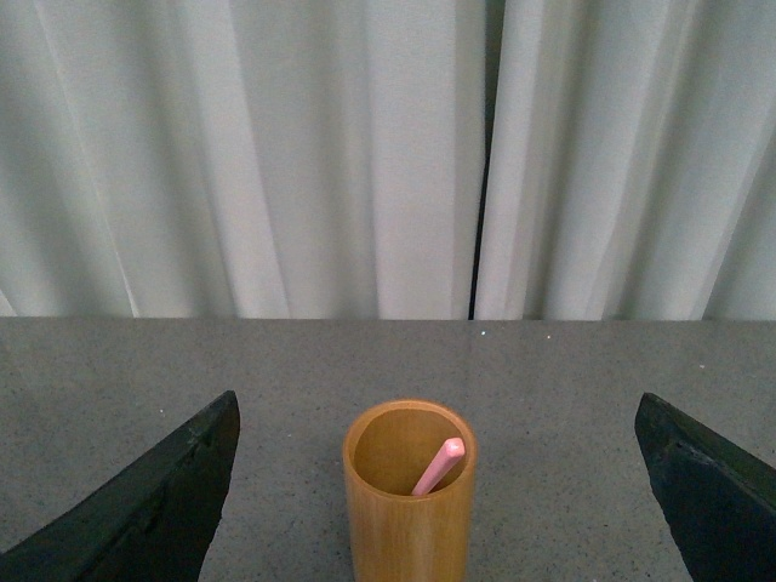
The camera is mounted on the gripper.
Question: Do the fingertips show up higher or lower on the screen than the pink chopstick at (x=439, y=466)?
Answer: higher

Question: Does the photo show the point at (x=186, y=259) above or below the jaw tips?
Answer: above

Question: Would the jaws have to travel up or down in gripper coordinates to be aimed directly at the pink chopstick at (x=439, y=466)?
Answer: down

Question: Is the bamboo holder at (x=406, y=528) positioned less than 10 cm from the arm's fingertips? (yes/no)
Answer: no

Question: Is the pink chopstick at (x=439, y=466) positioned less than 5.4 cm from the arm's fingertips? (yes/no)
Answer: no

